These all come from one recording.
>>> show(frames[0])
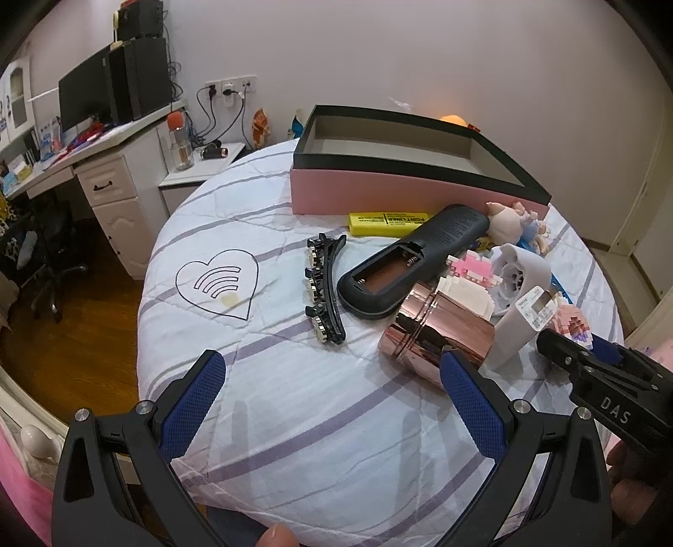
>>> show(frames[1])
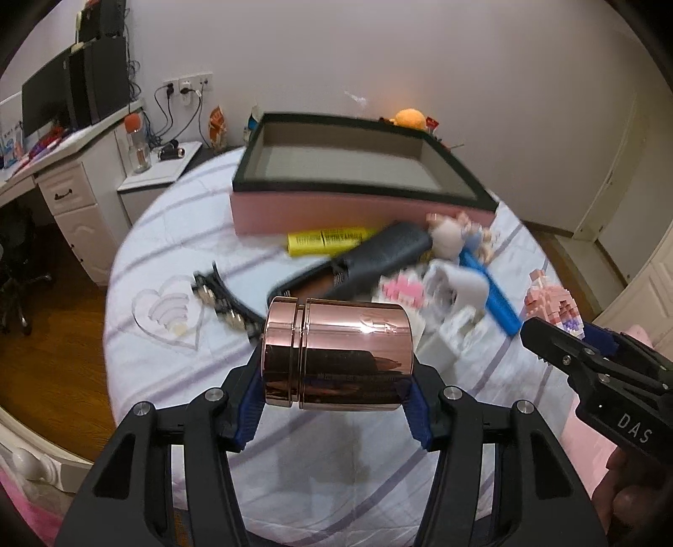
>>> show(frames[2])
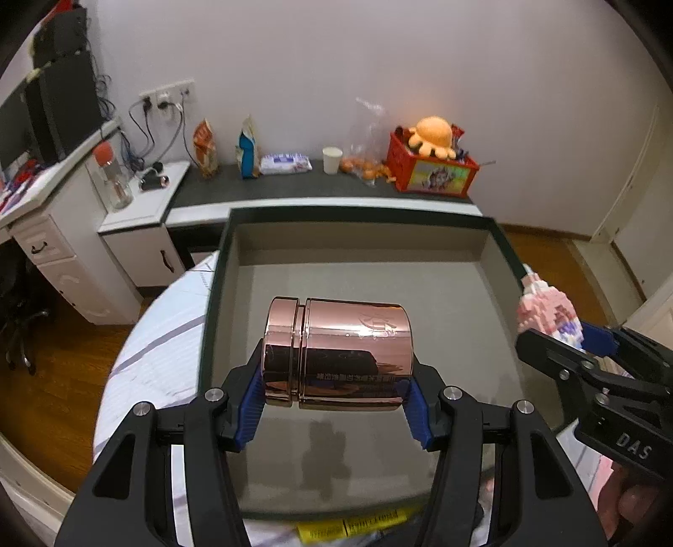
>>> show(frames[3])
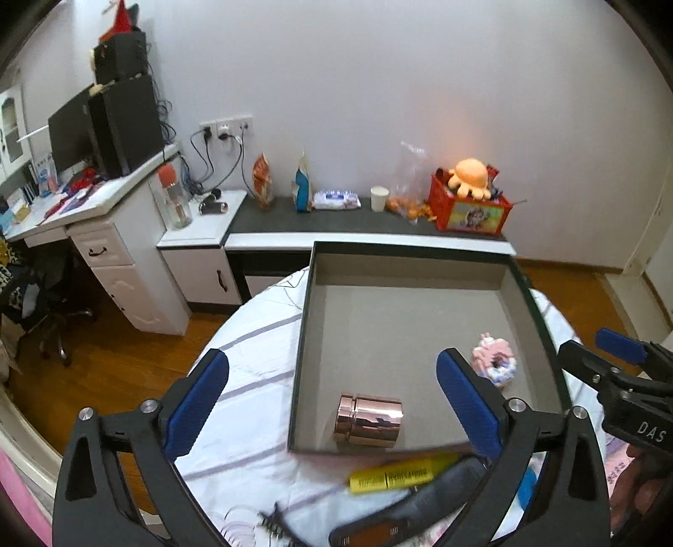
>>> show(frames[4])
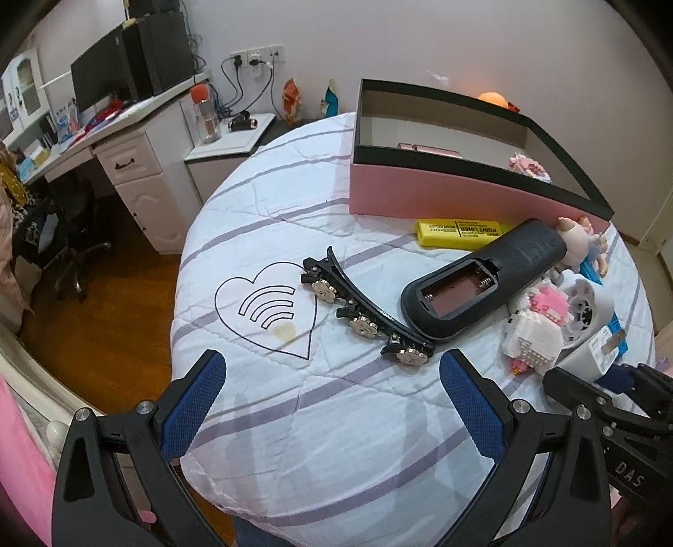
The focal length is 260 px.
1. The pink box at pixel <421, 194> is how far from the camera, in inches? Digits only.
6.9
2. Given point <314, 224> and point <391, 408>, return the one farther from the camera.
point <314, 224>
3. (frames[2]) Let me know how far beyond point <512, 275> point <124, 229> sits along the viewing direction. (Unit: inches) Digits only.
17.5
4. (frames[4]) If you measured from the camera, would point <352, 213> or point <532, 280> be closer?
point <532, 280>
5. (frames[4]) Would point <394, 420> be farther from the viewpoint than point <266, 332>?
no
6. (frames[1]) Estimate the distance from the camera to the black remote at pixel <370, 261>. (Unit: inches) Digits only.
7.9
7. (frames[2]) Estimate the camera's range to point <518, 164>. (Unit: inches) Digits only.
42.4
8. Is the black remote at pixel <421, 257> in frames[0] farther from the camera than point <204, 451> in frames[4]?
yes
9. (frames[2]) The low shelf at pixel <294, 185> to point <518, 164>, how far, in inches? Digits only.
49.1
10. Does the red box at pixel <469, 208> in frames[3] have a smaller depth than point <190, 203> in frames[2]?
no
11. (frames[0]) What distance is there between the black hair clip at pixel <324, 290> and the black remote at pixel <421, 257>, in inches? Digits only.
2.8
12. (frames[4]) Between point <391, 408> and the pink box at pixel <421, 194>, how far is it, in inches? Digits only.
5.7
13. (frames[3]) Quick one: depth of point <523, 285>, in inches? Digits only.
10.8
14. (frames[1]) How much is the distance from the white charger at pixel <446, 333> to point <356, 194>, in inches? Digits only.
5.5
